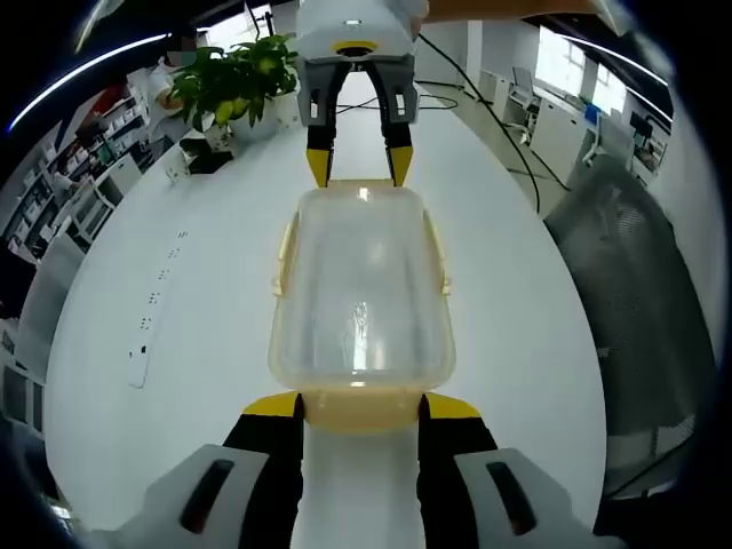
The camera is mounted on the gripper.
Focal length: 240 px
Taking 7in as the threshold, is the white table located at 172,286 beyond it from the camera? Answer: Yep.
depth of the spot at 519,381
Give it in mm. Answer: 184mm.
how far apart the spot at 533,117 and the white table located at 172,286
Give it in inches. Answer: 139.5in.
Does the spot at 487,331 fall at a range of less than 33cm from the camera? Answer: Yep.
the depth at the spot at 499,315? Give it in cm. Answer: 22.5cm.
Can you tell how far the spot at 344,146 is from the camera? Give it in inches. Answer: 17.3in.
